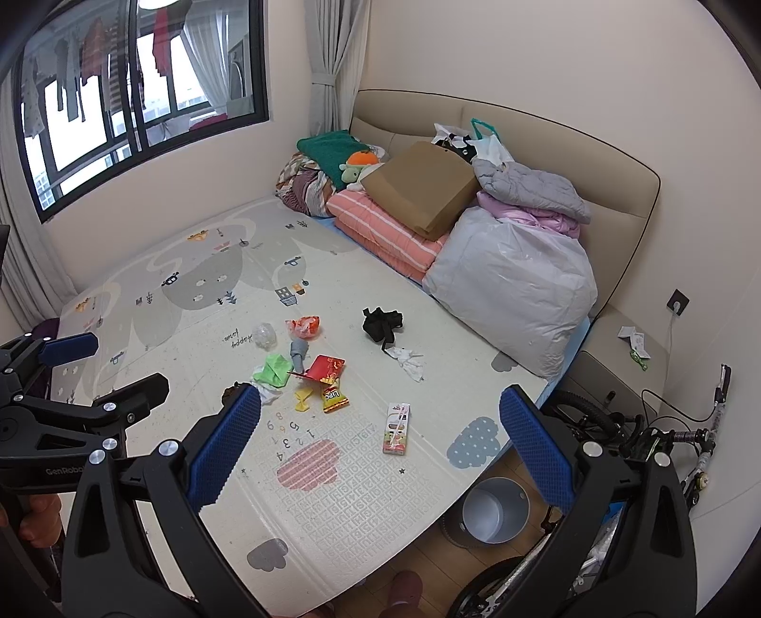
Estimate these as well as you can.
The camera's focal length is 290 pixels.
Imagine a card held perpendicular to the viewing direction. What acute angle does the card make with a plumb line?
Around 45°

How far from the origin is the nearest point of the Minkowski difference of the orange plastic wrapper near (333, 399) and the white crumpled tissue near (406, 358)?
Around 17.4 cm

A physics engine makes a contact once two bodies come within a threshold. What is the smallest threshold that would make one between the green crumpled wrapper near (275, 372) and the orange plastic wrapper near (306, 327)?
Around 8.1 cm

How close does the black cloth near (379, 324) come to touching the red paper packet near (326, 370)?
Around 10.8 cm

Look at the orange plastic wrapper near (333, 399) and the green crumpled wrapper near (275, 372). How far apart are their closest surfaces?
Around 11.1 cm

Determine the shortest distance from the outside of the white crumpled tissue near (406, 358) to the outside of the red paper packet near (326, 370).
Around 12.9 cm

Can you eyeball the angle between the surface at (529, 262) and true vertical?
Around 65°

